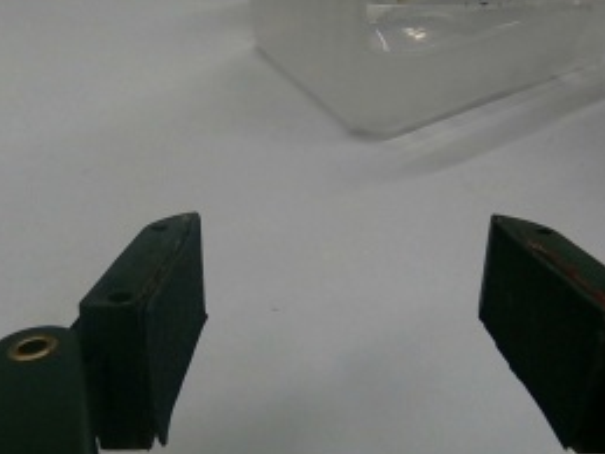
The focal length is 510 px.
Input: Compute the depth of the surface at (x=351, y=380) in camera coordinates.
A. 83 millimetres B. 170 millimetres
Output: B
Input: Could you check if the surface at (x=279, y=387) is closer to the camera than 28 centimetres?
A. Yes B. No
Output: A
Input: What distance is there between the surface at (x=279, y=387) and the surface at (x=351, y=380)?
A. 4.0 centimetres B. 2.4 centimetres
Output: B
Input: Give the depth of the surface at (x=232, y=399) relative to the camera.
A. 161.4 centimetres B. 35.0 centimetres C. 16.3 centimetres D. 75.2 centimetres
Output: C
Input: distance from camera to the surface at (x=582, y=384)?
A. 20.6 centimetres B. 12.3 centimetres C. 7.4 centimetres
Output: C
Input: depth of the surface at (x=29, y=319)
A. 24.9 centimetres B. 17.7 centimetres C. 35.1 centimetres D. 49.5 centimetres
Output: B
